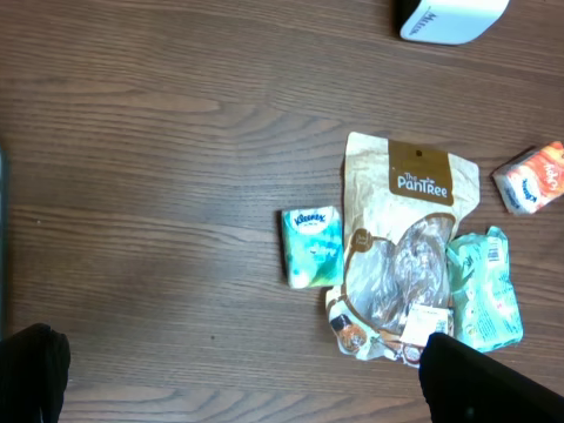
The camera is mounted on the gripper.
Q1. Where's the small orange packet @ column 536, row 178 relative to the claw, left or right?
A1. Hmm, right.

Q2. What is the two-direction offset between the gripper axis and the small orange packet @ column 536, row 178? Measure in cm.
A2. Aligning the claw with the small orange packet @ column 536, row 178 in the gripper's frame takes 31.5 cm to the right and 7.2 cm down.

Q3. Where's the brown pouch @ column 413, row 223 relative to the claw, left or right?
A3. Hmm, right.

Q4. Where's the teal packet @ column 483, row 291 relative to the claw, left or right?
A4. Hmm, right.

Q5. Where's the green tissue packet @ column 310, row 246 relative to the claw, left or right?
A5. Hmm, right.

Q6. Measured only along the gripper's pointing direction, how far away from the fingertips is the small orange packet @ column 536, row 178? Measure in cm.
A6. It's 30.8 cm.

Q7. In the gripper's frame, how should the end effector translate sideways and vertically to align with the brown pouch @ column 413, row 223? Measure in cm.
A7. The in-plane displacement from the gripper axis to the brown pouch @ column 413, row 223 amounts to 17.0 cm to the right and 10.3 cm down.

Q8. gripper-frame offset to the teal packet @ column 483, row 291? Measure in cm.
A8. Measured from the fingertips in gripper coordinates, the teal packet @ column 483, row 291 lies 25.2 cm to the right, 17.5 cm down and 24.6 cm forward.

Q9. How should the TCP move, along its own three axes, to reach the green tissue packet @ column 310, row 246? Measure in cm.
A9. You'd move 6.6 cm to the right, 11.4 cm down and 23.9 cm forward.

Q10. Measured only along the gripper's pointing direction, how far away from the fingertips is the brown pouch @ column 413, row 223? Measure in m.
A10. It's 0.262 m.

